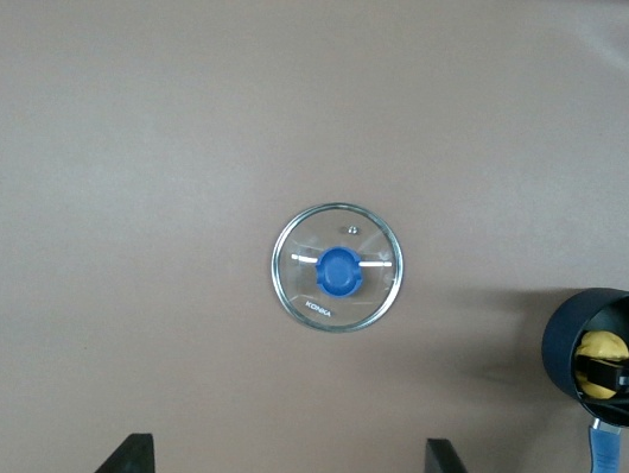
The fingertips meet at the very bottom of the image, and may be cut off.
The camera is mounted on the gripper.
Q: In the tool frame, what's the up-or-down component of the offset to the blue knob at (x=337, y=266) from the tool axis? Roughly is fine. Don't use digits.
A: two inches up
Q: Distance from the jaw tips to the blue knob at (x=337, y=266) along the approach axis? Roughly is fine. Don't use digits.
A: sixteen inches
